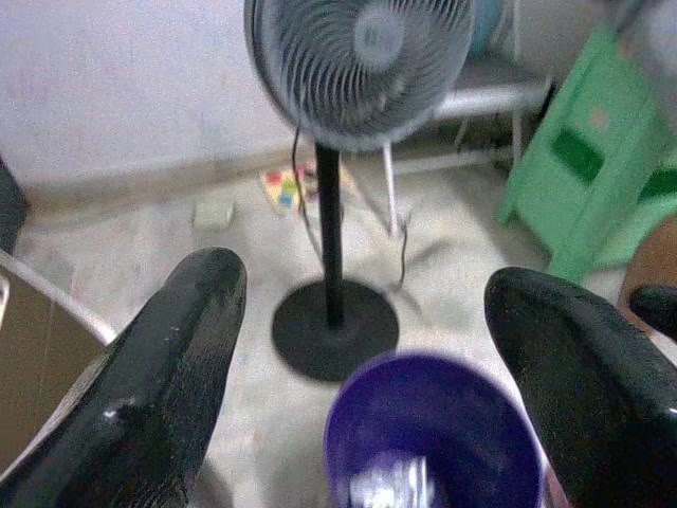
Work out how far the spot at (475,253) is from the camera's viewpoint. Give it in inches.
45.0 in
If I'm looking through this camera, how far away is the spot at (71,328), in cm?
31.4 cm
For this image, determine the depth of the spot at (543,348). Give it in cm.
8.0 cm
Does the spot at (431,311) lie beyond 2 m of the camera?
no
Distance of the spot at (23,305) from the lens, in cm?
27.4 cm
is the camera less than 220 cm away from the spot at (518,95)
yes
